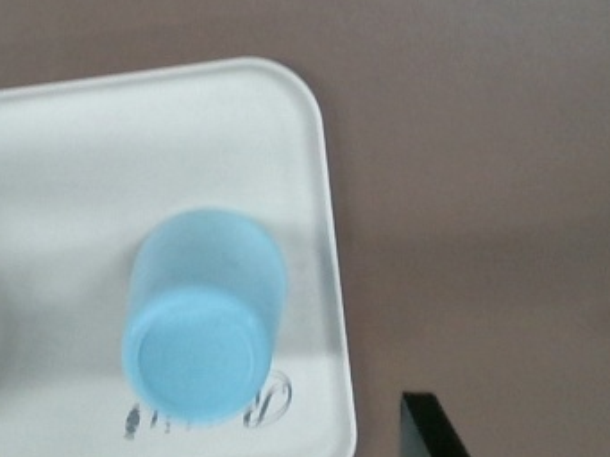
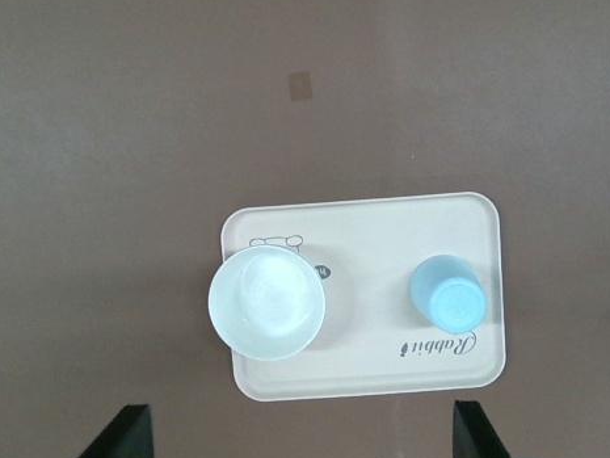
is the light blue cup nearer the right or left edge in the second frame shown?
right

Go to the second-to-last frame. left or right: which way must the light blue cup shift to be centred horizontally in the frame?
right

